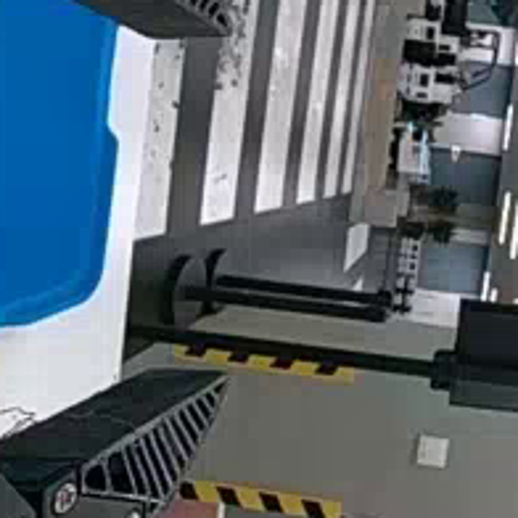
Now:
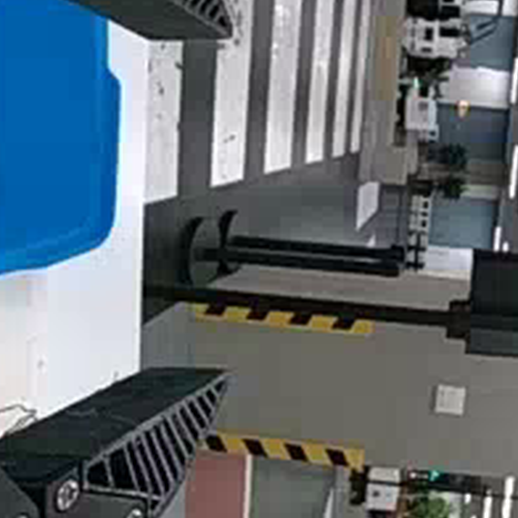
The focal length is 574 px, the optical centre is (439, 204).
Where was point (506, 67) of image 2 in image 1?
[499, 114]
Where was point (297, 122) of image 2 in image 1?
[290, 164]
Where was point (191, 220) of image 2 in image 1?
[178, 258]
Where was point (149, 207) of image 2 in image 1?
[138, 244]
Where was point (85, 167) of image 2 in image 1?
[77, 223]
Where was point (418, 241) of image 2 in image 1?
[406, 284]
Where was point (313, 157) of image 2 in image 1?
[304, 198]
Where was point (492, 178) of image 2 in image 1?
[483, 223]
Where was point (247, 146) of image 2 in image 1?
[238, 186]
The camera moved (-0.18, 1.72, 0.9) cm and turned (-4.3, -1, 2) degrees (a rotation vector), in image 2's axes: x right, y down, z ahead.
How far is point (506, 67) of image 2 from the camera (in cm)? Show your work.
Match in image 1: (499, 114)
Lens distortion: small
Without the rotation = (499, 114) rotated by (4.3, 1, -2) degrees = (506, 67)
Parallax in x = 506 − 506 = 0 px, too small to triangulate
Depth by eye ≈ 1171.3 cm
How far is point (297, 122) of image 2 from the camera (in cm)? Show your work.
Match in image 1: (290, 164)
Lens distortion: small
Without the rotation = (290, 164) rotated by (4.3, 1, -2) degrees = (297, 126)
Parallax in y = 126 − 122 = 4 px, too small to triangulate
Depth by eye ≈ 386.9 cm
